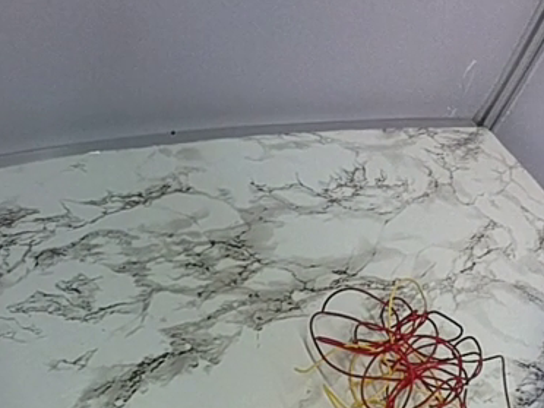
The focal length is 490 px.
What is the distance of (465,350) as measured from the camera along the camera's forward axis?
411mm

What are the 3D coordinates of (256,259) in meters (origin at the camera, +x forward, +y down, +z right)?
(0.417, 0.047, -0.013)

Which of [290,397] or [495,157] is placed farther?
[495,157]

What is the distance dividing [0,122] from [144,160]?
14.5 cm

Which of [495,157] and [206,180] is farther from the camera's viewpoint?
[495,157]

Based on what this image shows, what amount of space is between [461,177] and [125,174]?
0.417 meters

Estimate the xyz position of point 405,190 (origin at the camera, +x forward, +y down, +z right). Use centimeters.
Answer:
(55.1, -1.7, 15.2)

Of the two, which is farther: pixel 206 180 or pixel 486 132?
pixel 486 132

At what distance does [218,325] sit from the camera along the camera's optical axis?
0.359 m

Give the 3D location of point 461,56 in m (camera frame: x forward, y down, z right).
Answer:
(0.660, -0.214, 0.274)

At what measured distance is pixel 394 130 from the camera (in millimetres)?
644

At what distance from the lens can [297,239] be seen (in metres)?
0.447

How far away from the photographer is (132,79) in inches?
18.03

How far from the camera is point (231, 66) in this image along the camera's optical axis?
0.505m

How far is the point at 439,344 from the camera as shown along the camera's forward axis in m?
0.405

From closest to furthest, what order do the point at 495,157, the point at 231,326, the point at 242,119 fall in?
the point at 231,326
the point at 242,119
the point at 495,157

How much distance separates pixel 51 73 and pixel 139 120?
0.370 ft

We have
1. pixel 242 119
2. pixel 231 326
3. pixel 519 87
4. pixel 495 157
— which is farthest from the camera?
pixel 519 87

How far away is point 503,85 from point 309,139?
402 mm

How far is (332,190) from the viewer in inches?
20.14

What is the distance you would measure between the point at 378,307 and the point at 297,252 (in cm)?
8.6

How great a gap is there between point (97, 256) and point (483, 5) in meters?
0.578

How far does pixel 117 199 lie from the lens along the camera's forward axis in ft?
1.384
